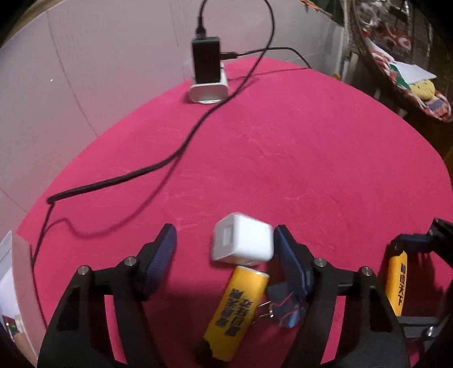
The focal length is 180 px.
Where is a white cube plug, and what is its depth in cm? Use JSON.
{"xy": [243, 241], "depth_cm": 9.3}
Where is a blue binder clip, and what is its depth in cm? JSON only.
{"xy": [286, 308], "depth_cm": 8.2}
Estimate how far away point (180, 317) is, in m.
0.094
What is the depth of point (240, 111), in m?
0.215
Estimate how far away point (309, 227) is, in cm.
12.5
